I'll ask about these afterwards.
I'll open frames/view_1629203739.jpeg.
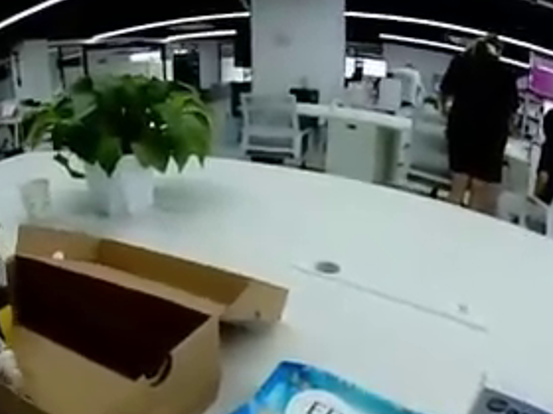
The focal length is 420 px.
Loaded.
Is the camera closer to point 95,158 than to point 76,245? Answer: nope
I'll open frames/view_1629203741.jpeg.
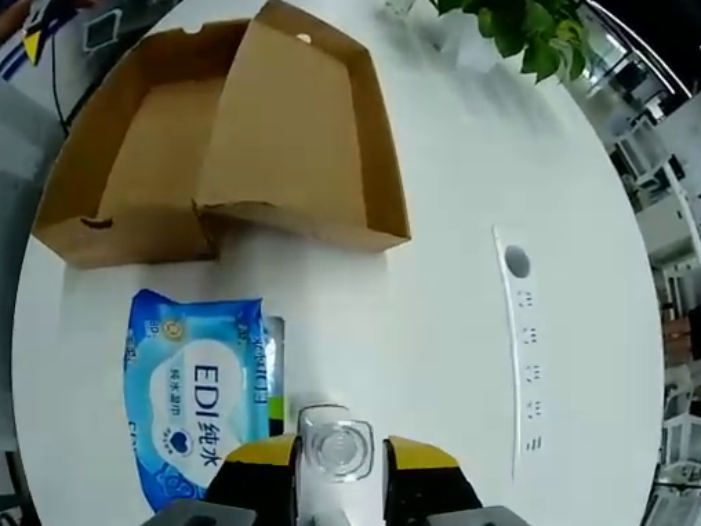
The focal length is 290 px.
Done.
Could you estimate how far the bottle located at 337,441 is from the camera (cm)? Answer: 9.6 cm
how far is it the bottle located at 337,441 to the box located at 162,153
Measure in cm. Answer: 31.9 cm
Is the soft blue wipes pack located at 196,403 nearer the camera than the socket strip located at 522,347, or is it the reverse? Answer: the soft blue wipes pack
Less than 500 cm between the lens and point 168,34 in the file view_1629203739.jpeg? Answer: nope
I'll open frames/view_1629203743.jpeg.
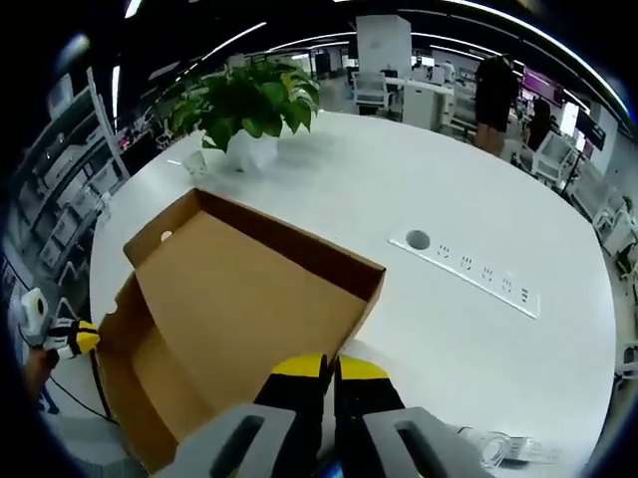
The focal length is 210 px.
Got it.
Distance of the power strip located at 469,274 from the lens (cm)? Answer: 26.8 cm
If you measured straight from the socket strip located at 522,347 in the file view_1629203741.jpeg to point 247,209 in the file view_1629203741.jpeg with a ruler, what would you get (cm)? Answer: 29.7 cm
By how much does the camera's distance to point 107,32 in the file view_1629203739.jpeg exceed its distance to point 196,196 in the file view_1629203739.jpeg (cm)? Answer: 481.9 cm
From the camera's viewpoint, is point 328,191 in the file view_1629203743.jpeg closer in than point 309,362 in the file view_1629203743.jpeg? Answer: nope
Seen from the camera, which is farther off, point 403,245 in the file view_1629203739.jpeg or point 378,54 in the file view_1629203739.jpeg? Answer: point 378,54 in the file view_1629203739.jpeg
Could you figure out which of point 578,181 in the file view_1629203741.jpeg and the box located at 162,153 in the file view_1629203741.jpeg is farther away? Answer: point 578,181 in the file view_1629203741.jpeg
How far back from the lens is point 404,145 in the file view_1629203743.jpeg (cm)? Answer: 54.0 cm
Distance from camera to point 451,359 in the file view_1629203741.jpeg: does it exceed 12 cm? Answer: yep
